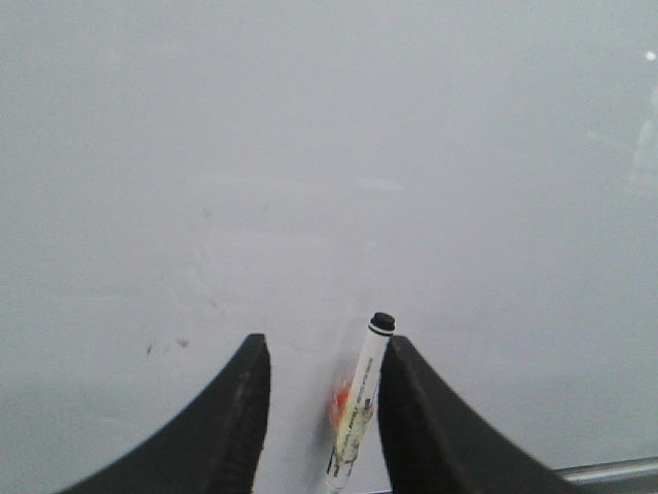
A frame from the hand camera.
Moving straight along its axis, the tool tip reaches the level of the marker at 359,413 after 0.154 meters.
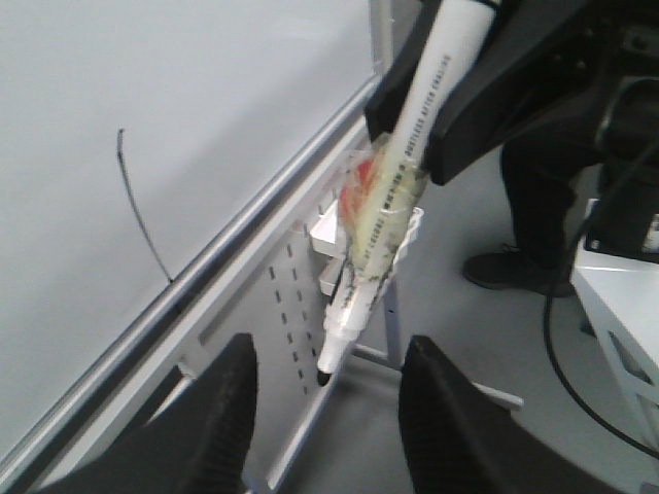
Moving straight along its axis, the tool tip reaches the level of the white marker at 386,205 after 0.050 meters.
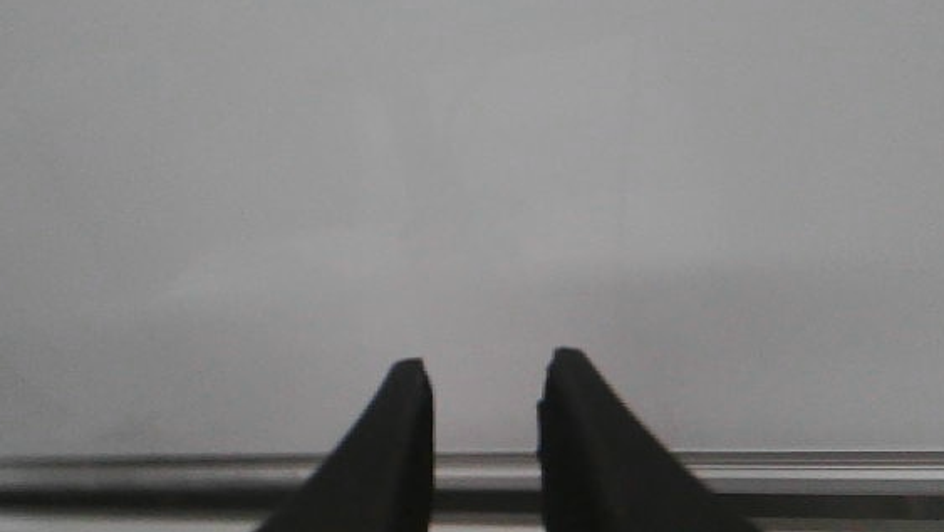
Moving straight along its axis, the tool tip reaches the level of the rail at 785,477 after 0.162 meters.
